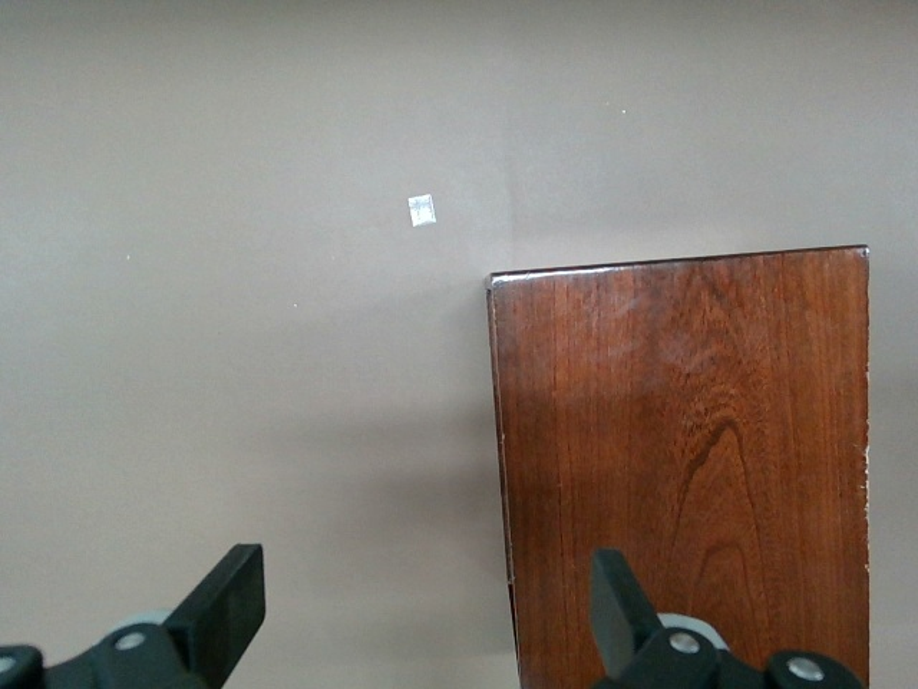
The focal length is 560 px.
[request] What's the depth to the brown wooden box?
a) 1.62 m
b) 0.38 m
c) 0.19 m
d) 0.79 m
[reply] b
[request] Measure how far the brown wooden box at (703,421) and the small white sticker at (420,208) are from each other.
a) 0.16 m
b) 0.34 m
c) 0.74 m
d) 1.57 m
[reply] b
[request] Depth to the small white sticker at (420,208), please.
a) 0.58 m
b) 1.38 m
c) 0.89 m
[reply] a
